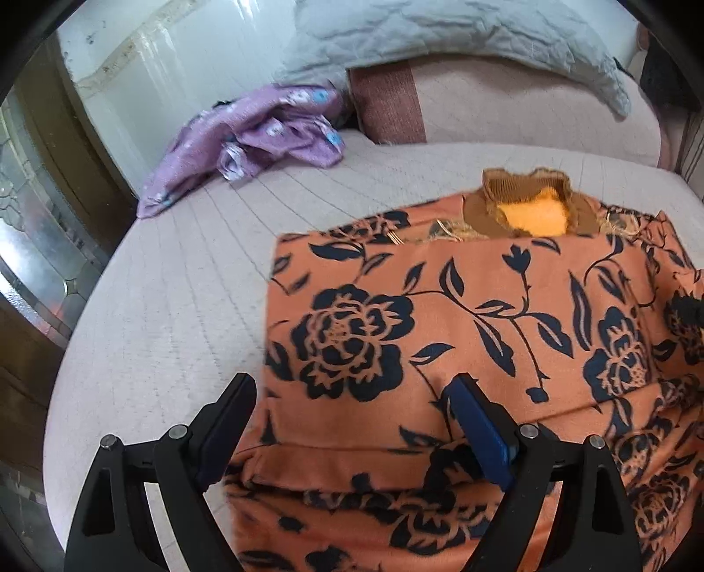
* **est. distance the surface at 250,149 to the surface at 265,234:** 17.6 centimetres
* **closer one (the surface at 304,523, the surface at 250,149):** the surface at 304,523
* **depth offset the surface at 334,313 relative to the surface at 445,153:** -15.3 centimetres
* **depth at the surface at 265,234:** 27.0 centimetres
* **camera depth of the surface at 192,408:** 16.4 centimetres
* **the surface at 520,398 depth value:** 11.1 centimetres
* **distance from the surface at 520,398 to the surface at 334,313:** 11.8 centimetres
